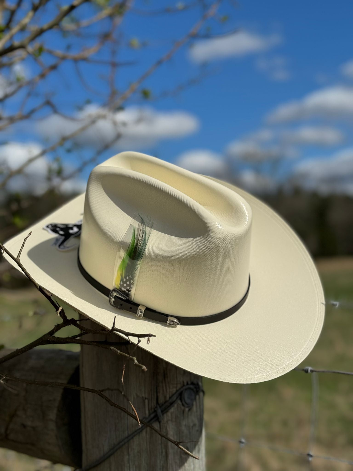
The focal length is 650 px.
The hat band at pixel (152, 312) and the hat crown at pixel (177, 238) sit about 8.9 centimeters from each other.
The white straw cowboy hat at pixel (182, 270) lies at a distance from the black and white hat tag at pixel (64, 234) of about 20.5 centimeters.
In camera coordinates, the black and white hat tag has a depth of 85.8 centimeters.
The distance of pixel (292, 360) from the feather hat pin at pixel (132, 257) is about 22.6 centimeters.
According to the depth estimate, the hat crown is 73.8 centimeters from the camera.
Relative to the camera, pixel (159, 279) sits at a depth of 73.2 centimeters.
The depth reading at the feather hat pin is 72.7 centimeters.
